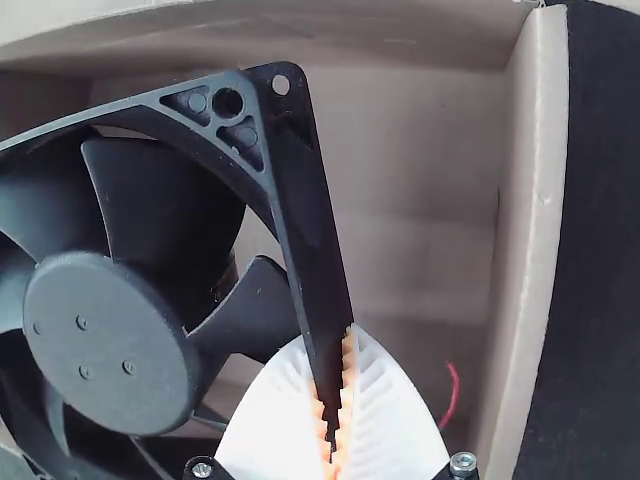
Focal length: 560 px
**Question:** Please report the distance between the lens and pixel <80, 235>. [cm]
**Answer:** about 12.5 cm

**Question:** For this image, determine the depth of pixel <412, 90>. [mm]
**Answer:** about 173 mm

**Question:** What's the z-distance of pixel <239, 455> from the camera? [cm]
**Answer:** about 10.2 cm

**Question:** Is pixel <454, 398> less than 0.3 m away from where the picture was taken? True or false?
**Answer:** true

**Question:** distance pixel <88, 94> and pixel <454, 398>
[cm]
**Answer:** about 19.0 cm

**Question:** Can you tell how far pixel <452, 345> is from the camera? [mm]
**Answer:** about 185 mm

